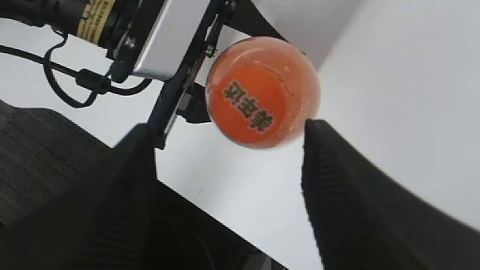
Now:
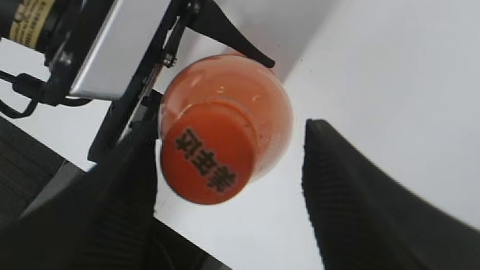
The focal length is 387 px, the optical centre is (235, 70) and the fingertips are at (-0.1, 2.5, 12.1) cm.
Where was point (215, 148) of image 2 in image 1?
[256, 96]
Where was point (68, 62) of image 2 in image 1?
[131, 46]
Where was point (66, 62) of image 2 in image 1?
[130, 45]
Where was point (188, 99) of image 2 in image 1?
[230, 69]
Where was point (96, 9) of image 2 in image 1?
out of view
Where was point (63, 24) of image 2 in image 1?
[122, 20]
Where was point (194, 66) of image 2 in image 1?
[233, 47]
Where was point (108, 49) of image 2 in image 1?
[164, 33]
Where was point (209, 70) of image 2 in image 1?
[247, 48]
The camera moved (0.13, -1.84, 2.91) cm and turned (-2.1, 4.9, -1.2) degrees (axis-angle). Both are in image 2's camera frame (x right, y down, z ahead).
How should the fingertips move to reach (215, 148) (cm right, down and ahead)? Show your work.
In image 1: (256, 96)
Lens distortion: small
With the camera's turn undone = (256, 96) rotated by (2.1, -4.9, 1.2) degrees = (222, 82)
Parallax in y = 82 - 148 = -66 px
Pixels from centre = 82 - 70 = 12 px
Depth = (focal length * move down - pixels from centre * move ahead) / parallax = (387 * (-1.84) - 12 * 2.91) / (-66) = (-712.08 - 34.92) / (-66) = -747 / (-66) = 11.3 cm
Right of the camera = (x - centre x) * depth / focal length = (215 - 235) * 11.3 / 387 = -0.6 cm
Down from the camera = (y - centre y) * depth / focal length = (148 - 70) * 11.3 / 387 = 2.3 cm
Offset = (right, down, depth) - fingertips = (-0.6, 2.3, 11.3) - (-0.1, 2.5, 12.1) = (-0.5, -0.2, -0.8) cm
Between the fingers? yes
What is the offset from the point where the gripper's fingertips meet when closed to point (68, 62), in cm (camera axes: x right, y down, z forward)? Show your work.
In image 1: (131, 46)
Lens distortion: small
With the camera's turn undone = (131, 46) rotated by (2.1, -4.9, 1.2) degrees = (95, 28)
Parallax in y = 28 - 62 = -34 px
Pixels from centre = 28 - 70 = -42 px
Depth = (focal length * move down - pixels from centre * move ahead) / parallax = (387 * (-1.84) - (-42) * 2.91) / (-34) = (-712.08 - (-122.22)) / (-34) = -589.86 / (-34) = 17.3 cm
Right of the camera = (x - centre x) * depth / focal length = (68 - 235) * 17.3 / 387 = -7.5 cm
Down from the camera = (y - centre y) * depth / focal length = (62 - 70) * 17.3 / 387 = -0.4 cm
Offset = (right, down, depth) - fingertips = (-7.5, -0.4, 17.3) - (-0.1, 2.5, 12.1) = (-7.4, -2.9, 5.2) cm
Between the fingers? no
